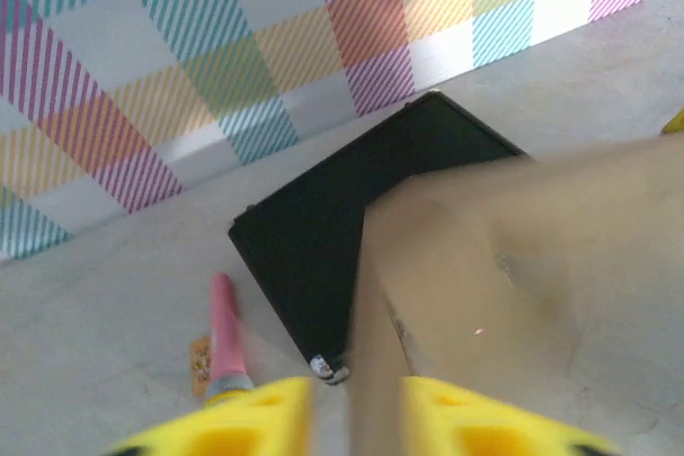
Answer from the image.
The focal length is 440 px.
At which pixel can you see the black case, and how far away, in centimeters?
<316, 233>, 45 centimetres
